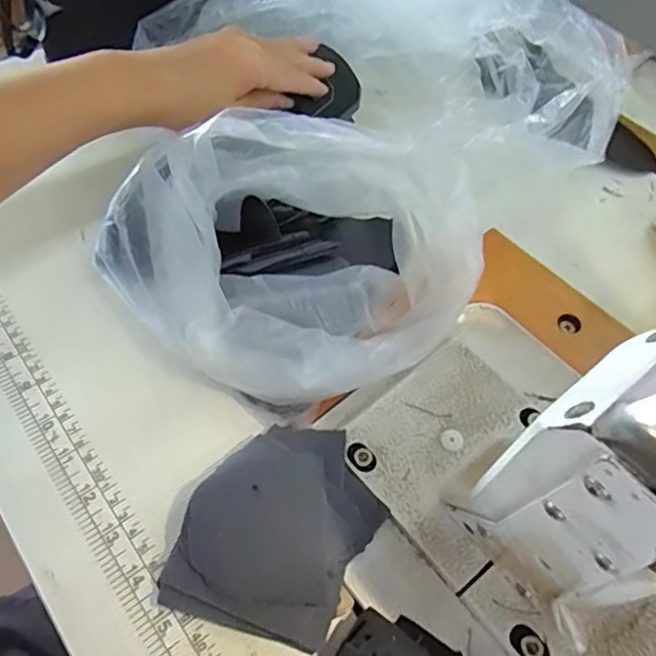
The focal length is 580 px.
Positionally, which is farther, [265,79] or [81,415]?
[265,79]

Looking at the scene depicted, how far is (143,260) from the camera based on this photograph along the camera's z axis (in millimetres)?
319

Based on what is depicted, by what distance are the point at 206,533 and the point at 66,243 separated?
0.233m

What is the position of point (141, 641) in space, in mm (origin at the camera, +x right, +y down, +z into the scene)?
(-87, 145, 262)

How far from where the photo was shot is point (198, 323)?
11.65 inches

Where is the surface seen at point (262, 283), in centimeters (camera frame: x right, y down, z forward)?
(-3.7, -2.5, 32.4)

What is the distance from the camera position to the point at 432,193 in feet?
1.135

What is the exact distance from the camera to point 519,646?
0.866 ft

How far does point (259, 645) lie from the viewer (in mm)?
267

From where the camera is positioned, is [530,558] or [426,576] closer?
[530,558]

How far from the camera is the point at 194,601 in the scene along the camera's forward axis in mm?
268

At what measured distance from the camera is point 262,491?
28.8 centimetres

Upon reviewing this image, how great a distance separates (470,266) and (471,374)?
0.060 metres

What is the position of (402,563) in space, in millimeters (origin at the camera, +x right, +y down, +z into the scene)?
(37, 117, 290)

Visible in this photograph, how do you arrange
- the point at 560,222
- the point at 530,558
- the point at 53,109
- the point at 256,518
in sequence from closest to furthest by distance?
the point at 530,558 → the point at 256,518 → the point at 53,109 → the point at 560,222

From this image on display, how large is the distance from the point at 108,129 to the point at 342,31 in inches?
8.90

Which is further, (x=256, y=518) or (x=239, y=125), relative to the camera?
(x=239, y=125)

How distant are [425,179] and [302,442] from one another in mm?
171

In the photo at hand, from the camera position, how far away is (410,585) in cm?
28.5

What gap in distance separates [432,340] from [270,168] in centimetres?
13.8

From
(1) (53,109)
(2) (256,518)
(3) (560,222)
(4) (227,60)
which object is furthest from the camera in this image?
(3) (560,222)

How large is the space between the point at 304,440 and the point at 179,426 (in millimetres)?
73

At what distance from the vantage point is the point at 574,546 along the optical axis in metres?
0.204
